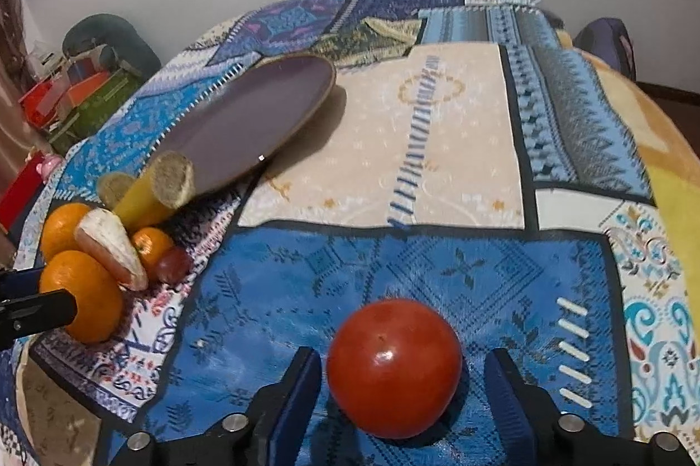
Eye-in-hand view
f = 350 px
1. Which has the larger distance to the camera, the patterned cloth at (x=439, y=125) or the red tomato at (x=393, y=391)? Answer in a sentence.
Of the patterned cloth at (x=439, y=125) and the red tomato at (x=393, y=391), the one with the larger depth is the patterned cloth.
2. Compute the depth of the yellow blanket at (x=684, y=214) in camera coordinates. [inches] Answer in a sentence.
In camera coordinates, the yellow blanket at (x=684, y=214) has a depth of 6.4in.
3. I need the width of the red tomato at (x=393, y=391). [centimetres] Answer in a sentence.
The width across the red tomato at (x=393, y=391) works out to 4.6cm.
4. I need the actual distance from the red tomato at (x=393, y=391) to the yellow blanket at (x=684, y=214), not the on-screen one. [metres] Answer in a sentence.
Going straight from the red tomato at (x=393, y=391) to the yellow blanket at (x=684, y=214) covers 0.205m.
